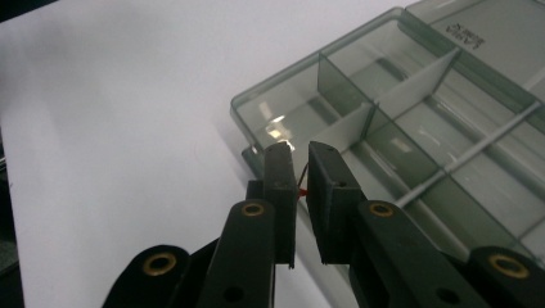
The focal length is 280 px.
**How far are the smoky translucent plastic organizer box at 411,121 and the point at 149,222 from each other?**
18.4 cm.

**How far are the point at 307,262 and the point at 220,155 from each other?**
8.9 cm.

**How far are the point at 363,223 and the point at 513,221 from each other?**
14.3 cm.

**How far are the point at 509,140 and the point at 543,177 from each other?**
2.7 cm.

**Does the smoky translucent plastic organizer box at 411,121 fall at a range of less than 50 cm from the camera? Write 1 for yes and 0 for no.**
1

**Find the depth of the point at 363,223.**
6.6 cm.

